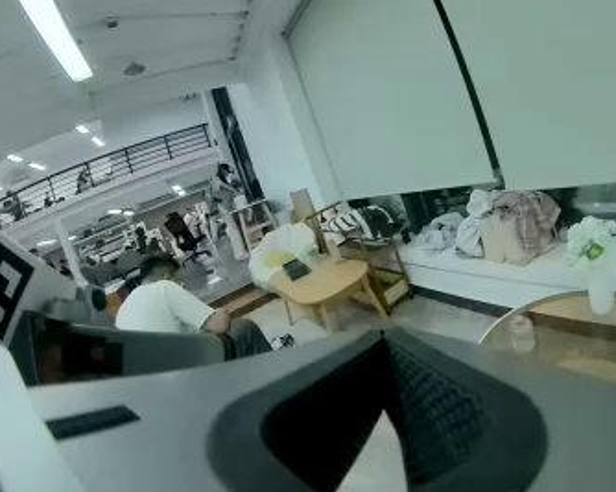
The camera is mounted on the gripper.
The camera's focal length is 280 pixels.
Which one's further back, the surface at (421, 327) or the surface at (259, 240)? Looks like the surface at (259, 240).
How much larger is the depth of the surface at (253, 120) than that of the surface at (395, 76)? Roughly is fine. By about 8 ft.
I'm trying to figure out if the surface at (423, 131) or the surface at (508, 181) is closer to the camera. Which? Pretty sure it's the surface at (508, 181).
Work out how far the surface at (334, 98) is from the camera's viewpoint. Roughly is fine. Maybe 7 ft.
